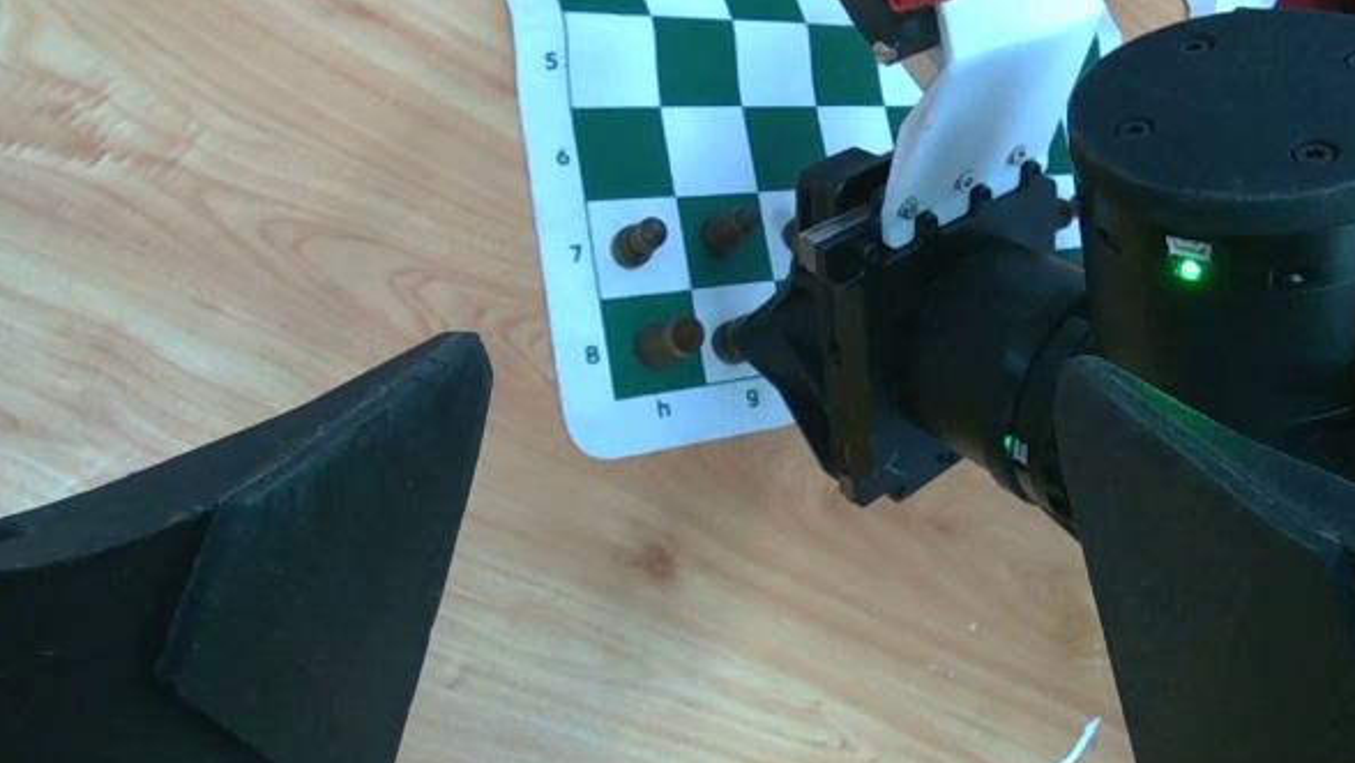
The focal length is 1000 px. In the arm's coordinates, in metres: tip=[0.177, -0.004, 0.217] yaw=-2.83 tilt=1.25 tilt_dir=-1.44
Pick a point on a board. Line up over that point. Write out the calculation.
Board: pixel (701, 79)
Going straight down, the gripper lands at: (465, 478)
Gap right in the picture ≈ 0.075 m
Gap up in the picture ≈ 0.164 m
Picture right, in the arm's axes = (cos(yaw), sin(yaw)) = (cos(-2.83), sin(-2.83)) = (-0.952, -0.307)
Picture up, in the arm's axes = (-sin(yaw), cos(yaw)) = (0.307, -0.952)
Move = gap right * picture right + gap up * picture up = 0.075 * (-0.952, -0.307) + 0.164 * (0.307, -0.952) = (-0.021, -0.179) m
Goal = tip + move = (0.177, -0.004) + (-0.021, -0.179) = (0.156, -0.183) m
Distance to move = sqrt((-0.021)^2 + (-0.179)^2) = 0.180 m
Lined up before the move (within 0.02 m)? 0.180 >= 0.02, so no
